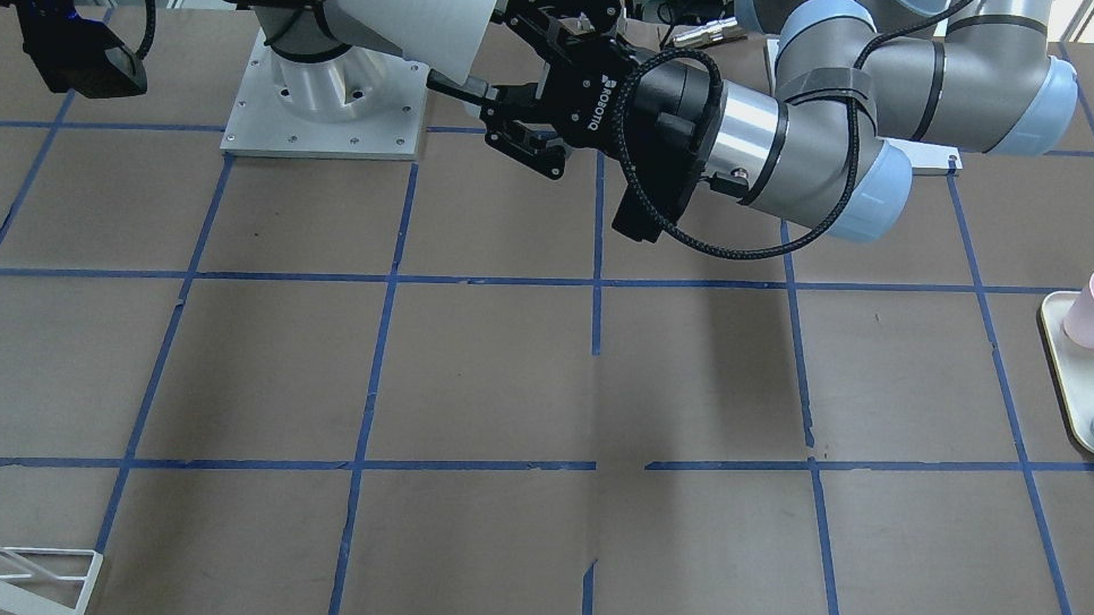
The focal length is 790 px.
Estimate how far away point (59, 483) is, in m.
0.813
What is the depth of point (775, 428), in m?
0.883
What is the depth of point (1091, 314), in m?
0.902
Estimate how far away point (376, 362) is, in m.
0.903
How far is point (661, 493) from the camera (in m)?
0.838
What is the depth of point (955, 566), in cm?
81.6
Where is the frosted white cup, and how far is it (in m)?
(432, 5), 0.448 m
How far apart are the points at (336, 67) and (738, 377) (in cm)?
65.2
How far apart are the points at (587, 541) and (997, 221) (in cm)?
67.9
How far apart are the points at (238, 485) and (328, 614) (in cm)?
17.7
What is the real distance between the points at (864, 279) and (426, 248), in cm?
55.0
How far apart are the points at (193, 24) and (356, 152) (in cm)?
38.0
